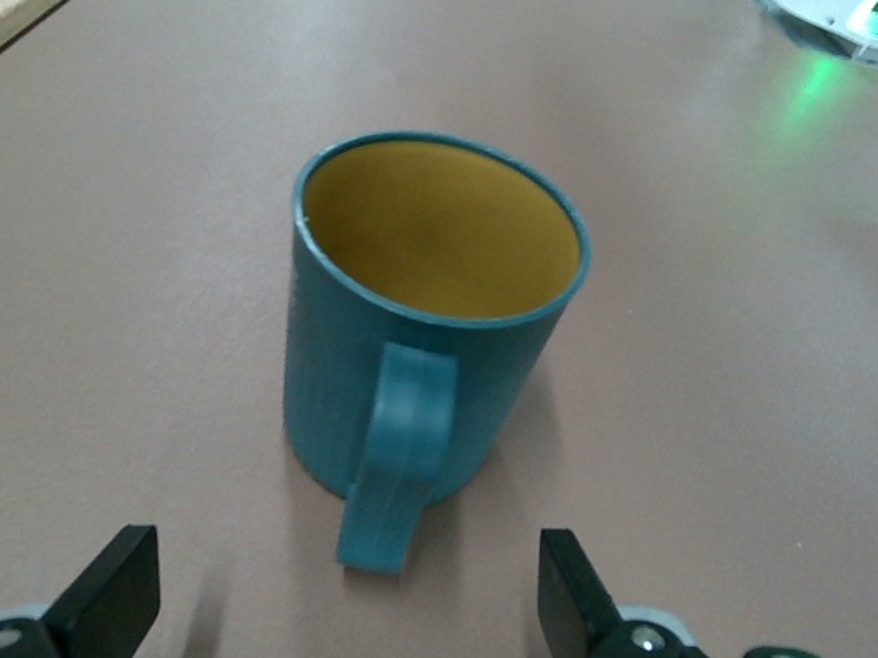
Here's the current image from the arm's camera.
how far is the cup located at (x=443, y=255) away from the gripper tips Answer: 9.9 cm
